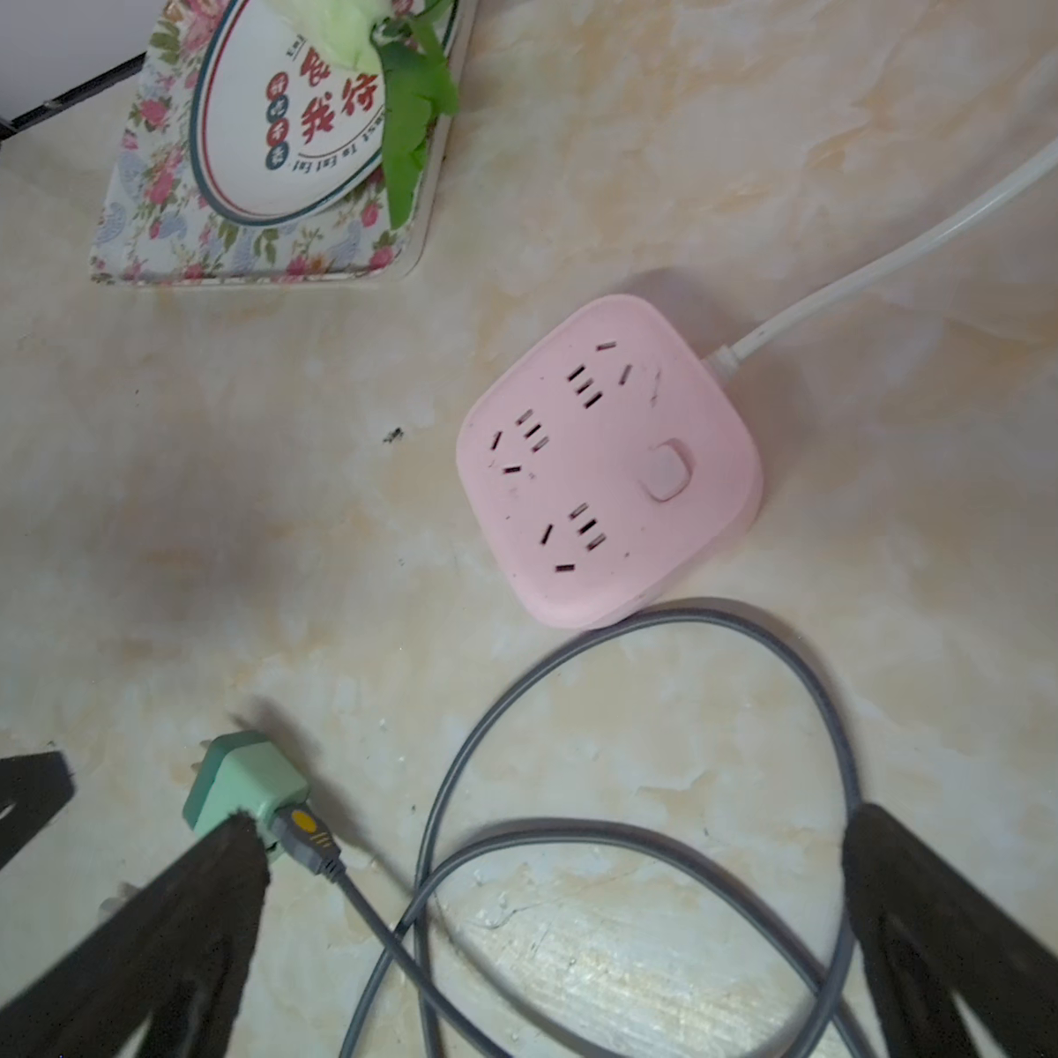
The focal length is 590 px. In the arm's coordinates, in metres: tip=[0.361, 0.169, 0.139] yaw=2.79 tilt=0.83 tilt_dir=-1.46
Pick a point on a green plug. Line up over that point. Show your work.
Green plug: at (249, 780)
Where the gripper would land: (715, 757)
Error right in the picture ≈ -0.199 m
Error up in the picture ≈ -0.019 m
Picture right, in the arm's axes = (cos(yaw), sin(yaw)) = (cos(2.79), sin(2.79)) = (-0.939, 0.344)
Picture up, in the arm's axes = (-sin(yaw), cos(yaw)) = (-0.344, -0.939)
Move = error right * picture right + error up * picture up = -0.199 * (-0.939, 0.344) + (-0.019) * (-0.344, -0.939) = (0.193, -0.051) m
Target = tip + move = (0.361, 0.169) + (0.193, -0.051) = (0.554, 0.118) m
Length of the move = sqrt(0.193^2 + (-0.051)^2) = 0.200 m
Lined up before moving (within 0.02 m)? 0.200 >= 0.02, so no
